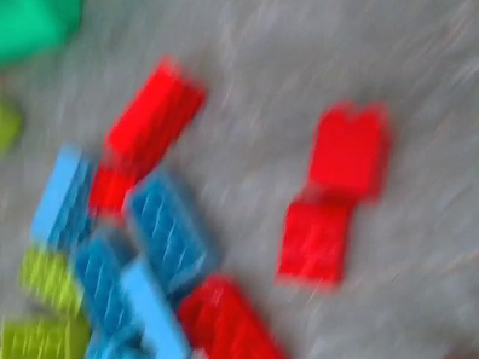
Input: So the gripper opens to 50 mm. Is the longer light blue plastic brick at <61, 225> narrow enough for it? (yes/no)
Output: Yes
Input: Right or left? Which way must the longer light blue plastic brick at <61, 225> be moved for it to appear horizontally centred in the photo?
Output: Right
